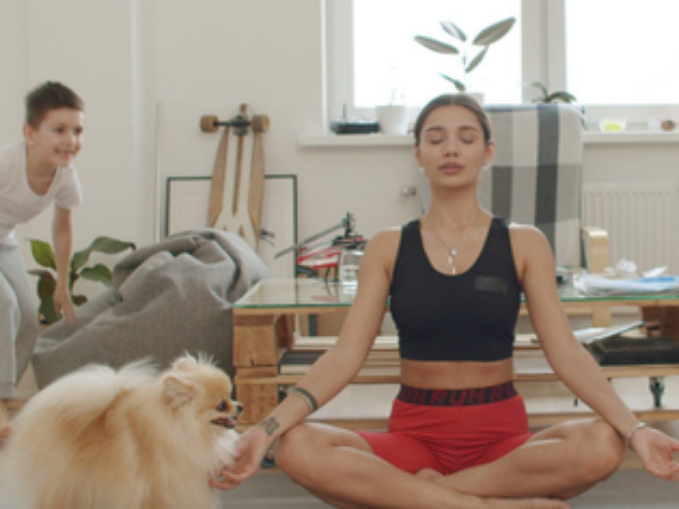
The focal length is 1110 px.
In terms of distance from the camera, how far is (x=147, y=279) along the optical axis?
3.56 meters

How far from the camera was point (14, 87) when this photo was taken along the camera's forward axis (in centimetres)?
481

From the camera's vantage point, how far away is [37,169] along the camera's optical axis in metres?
3.46

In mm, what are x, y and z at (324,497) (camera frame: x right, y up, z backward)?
(-27, -463, -2128)

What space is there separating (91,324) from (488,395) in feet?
5.82

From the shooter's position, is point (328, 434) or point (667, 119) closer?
point (328, 434)

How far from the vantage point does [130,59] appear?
4.62m

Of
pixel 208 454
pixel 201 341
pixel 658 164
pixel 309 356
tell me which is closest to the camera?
pixel 208 454

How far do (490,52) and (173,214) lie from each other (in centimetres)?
151

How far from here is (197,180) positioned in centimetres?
473

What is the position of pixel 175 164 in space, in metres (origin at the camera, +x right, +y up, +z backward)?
(-0.67, 0.37, -4.78)

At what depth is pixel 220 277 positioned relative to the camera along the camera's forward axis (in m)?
3.61

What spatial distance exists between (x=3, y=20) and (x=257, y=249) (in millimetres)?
1401

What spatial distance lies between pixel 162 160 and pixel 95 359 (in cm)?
146

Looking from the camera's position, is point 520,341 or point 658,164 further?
point 658,164

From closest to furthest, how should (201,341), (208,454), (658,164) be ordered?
(208,454), (201,341), (658,164)

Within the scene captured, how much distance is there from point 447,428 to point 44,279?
2.63 m

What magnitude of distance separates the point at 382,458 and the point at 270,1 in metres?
2.95

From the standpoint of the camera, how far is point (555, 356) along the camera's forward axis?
2.10 metres

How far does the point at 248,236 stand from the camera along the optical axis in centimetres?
458

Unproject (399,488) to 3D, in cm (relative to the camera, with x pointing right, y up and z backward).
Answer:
(11, -44, -208)

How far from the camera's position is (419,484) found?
2083 mm
